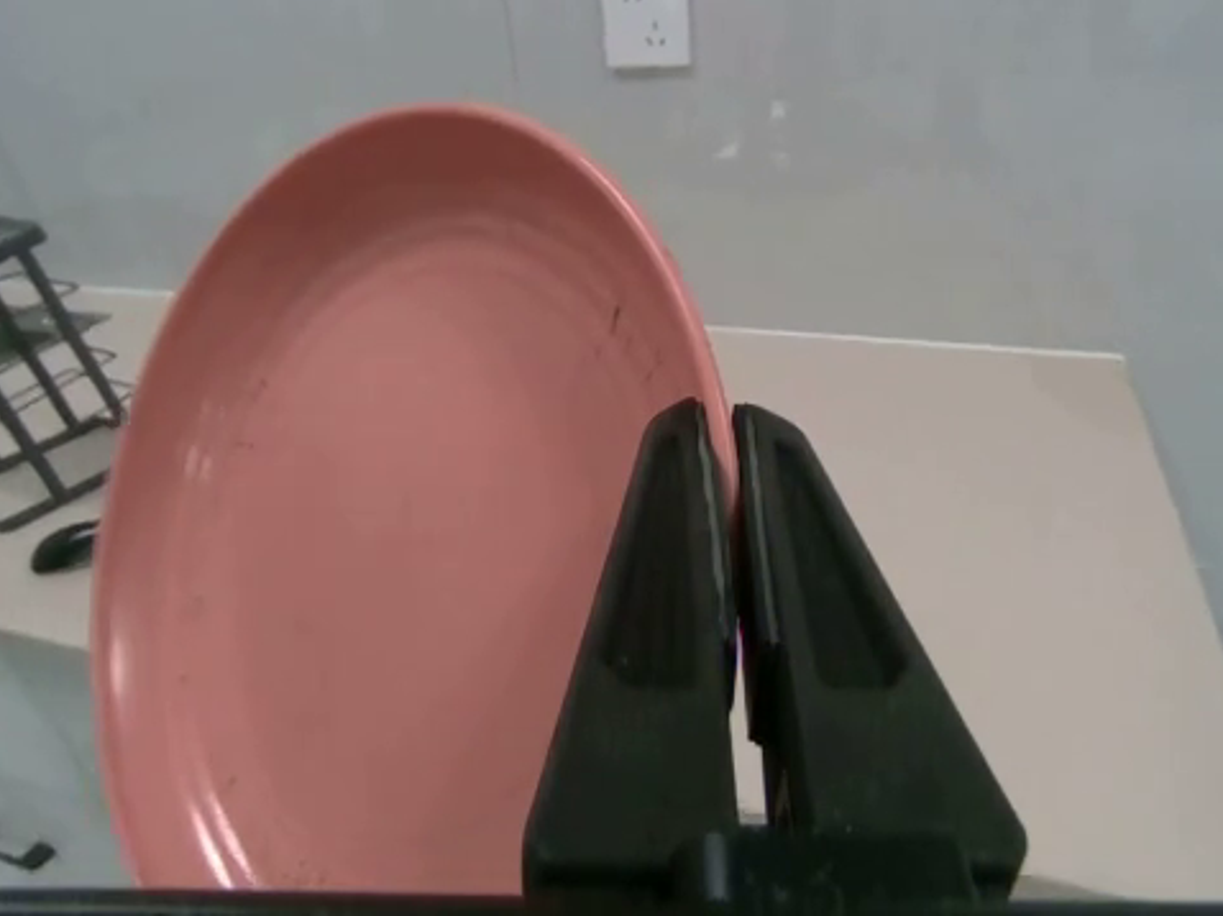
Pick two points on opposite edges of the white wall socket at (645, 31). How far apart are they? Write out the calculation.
True span ~ 8.2 cm
Opposite edges: (605, 31), (689, 31)
Apparent span = 689 - 605 = 84 px
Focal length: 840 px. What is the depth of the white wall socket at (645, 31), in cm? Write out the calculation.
Depth = focal length * true span / apparent span = 840 * 8.2 / 84 = 82.0 cm
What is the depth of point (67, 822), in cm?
71.1
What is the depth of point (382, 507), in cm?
17.6
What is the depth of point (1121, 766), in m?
0.472
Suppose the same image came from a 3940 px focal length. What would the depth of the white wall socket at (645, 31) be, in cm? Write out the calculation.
Depth = focal length * true span / apparent span = 3940 * 8.2 / 84 = 384.6 cm
